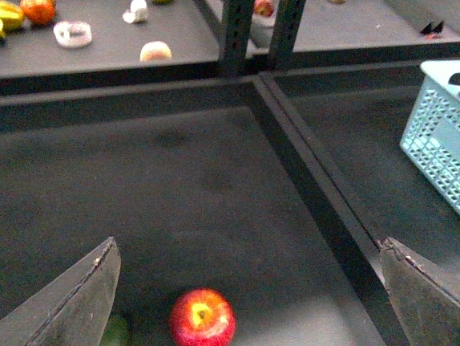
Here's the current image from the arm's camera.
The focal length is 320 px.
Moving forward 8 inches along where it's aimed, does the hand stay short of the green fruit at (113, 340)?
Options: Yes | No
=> No
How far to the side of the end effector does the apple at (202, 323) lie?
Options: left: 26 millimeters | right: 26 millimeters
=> left: 26 millimeters
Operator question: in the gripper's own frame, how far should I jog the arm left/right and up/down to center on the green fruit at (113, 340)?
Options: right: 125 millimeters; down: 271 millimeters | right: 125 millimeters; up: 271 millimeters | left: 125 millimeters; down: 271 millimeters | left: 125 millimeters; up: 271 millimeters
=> left: 125 millimeters; down: 271 millimeters
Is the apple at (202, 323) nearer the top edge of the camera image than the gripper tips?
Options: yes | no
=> no
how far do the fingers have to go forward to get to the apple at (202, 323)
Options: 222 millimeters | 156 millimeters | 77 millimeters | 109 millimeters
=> 156 millimeters
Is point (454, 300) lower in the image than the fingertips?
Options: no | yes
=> yes
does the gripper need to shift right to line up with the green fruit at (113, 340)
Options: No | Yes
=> No
